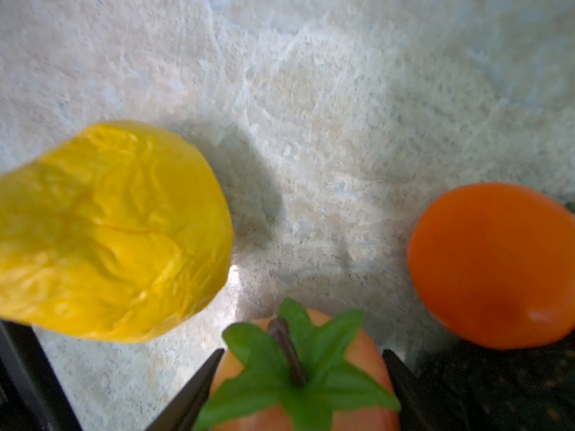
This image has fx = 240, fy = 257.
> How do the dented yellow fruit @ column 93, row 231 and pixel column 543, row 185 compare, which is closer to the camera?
The dented yellow fruit @ column 93, row 231.
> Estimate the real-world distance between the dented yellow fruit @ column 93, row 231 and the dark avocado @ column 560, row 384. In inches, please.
Roughly 4.4 inches.
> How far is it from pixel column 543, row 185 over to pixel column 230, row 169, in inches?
Roughly 4.5 inches.
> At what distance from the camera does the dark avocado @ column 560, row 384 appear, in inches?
Roughly 2.2 inches.
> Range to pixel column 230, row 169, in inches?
Roughly 3.6 inches.
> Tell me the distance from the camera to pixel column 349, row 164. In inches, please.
Roughly 3.4 inches.
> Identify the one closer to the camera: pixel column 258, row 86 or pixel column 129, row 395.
Pixel column 258, row 86.
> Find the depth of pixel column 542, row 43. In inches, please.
Roughly 2.9 inches.
